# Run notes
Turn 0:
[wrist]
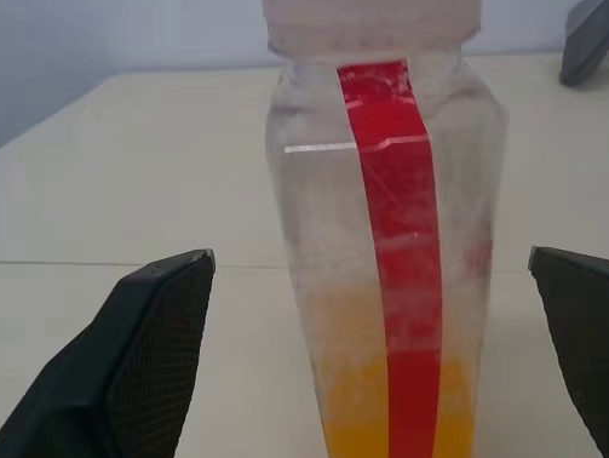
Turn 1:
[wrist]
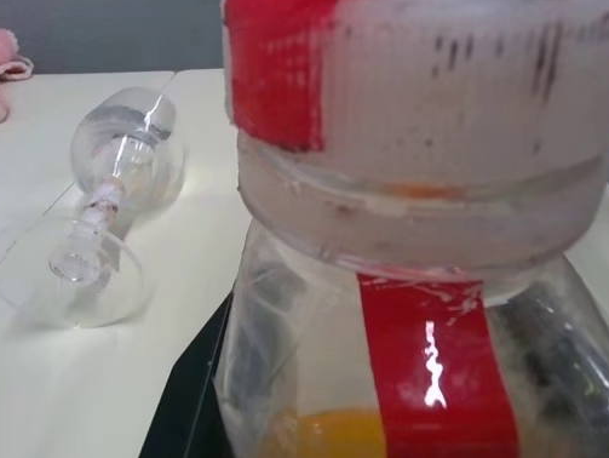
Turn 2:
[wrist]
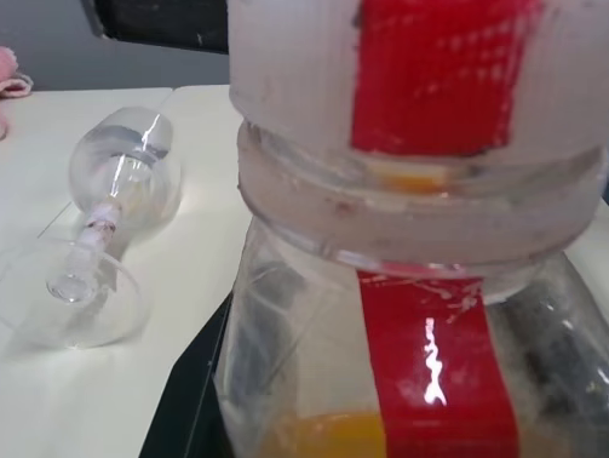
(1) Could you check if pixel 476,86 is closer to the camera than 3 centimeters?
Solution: no
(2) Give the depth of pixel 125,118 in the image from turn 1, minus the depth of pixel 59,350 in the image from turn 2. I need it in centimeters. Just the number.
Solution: 6.0
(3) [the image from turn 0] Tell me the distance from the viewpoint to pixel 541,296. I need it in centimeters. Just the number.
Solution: 9.2
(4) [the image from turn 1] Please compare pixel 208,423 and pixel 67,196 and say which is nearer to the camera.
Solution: pixel 208,423
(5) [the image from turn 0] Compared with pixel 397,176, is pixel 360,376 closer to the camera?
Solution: no
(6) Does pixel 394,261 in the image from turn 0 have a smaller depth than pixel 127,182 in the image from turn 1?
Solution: yes
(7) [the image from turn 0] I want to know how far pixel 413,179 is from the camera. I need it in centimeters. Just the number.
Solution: 7.9
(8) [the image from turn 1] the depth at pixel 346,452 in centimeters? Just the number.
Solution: 6.1
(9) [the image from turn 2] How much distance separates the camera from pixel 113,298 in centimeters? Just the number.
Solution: 26.7
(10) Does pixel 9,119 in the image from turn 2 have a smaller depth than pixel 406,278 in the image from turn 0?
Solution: no
